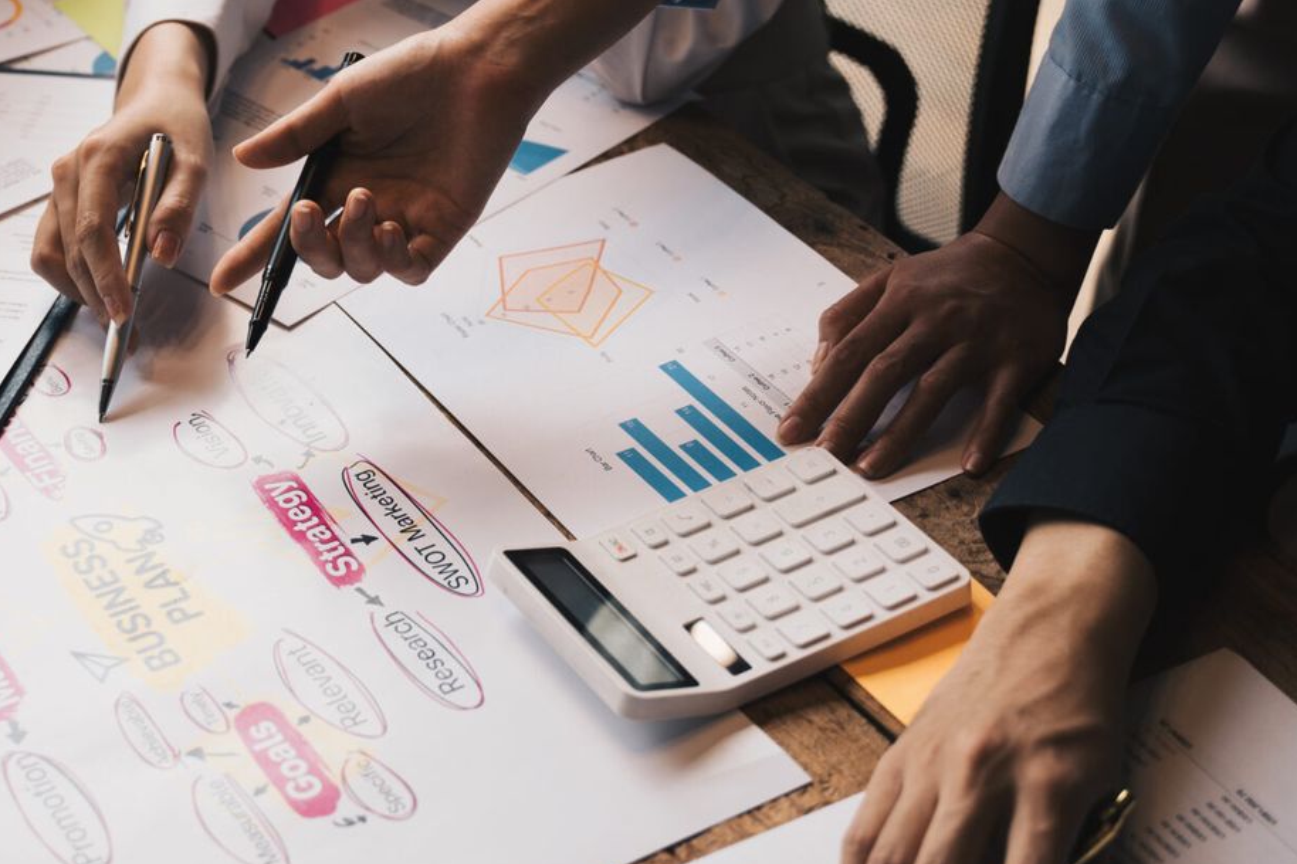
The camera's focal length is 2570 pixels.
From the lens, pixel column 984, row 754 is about 84 cm away.
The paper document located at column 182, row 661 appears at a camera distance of 93 cm.
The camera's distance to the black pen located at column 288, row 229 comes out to 105 cm.
